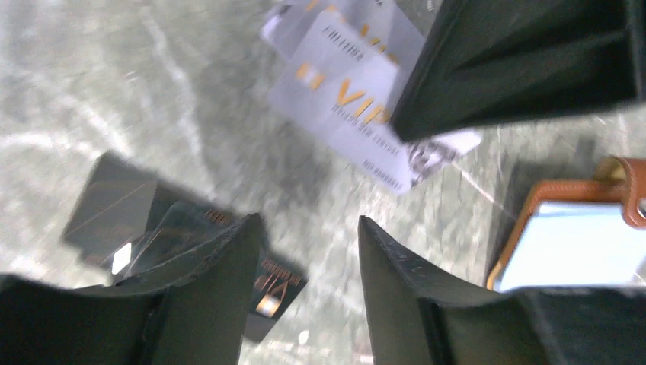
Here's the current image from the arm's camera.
> how far from the brown leather cover seen at (618, 185) are the gripper tips right now
(in centimeters) Tell me briefly.
It measures 17.1 cm.
